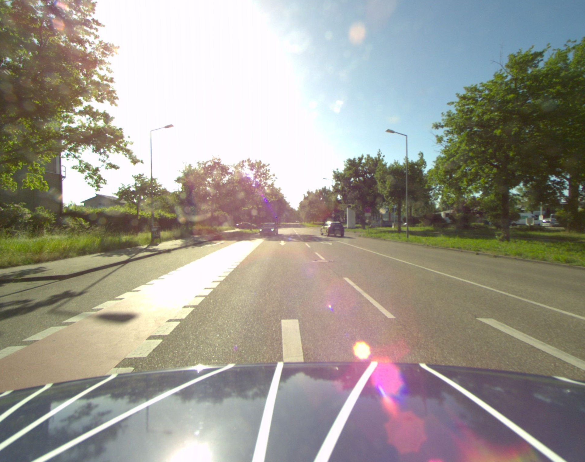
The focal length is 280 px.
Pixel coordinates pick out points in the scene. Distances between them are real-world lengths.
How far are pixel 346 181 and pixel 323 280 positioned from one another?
30.5 meters

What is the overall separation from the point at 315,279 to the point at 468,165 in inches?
447

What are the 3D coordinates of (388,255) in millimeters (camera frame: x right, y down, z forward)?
(4548, 1169, 13562)

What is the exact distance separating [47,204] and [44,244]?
1566 cm

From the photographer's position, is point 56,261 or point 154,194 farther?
point 154,194

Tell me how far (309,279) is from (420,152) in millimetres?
23772

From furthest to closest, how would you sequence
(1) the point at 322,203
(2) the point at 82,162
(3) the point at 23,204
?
(1) the point at 322,203 → (3) the point at 23,204 → (2) the point at 82,162

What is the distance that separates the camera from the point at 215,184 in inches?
1905

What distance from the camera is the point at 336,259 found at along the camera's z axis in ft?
39.2

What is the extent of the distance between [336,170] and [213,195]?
19.0m

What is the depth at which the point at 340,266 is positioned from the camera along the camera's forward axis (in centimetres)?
1011

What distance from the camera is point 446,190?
17.6 m

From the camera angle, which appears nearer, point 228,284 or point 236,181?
point 228,284

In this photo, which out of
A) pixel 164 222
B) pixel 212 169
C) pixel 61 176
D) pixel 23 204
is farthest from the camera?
pixel 212 169

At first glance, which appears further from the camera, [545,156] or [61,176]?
[61,176]

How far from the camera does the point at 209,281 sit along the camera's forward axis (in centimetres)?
785

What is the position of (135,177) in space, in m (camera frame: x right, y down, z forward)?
(-12.81, -4.31, 21.84)

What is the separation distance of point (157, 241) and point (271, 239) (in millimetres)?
9611

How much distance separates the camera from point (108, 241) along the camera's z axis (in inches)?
611

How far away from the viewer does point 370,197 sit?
41.0 metres

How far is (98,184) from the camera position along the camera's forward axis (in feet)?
50.1

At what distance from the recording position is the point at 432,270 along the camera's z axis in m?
9.64

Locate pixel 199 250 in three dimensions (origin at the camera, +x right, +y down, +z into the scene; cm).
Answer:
(-576, 121, 1673)
